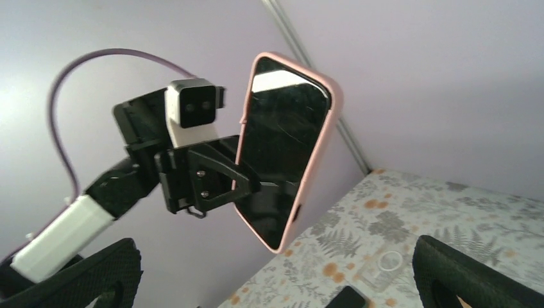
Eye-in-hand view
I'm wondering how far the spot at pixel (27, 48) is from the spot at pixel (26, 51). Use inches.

About 0.3 in.

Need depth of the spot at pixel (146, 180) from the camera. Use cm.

Close to 34.1 cm.

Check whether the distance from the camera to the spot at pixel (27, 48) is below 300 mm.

no

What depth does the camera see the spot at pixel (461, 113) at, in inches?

Looks like 22.0 in.

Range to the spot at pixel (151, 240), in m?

Roughly 0.788 m from the viewpoint.

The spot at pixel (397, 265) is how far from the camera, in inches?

Roughly 23.2 in from the viewpoint.

